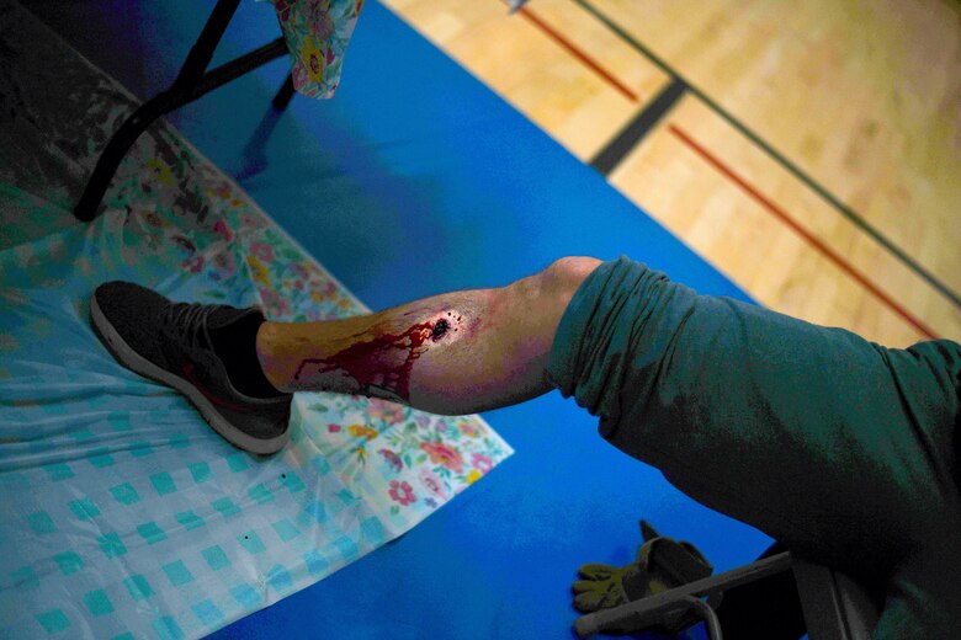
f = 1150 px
how long the sneaker sole at (179, 387) is? Measure in centimetres.
27
Determine the physical width of the black sneaker at (196, 358). Measure in centimetres.
12
Actual length of the black sneaker at (196, 358), please. Measure in centimetres.
28
How far from the camera would you say the black sneaker at (196, 358) is? Measure in centimetres.
134
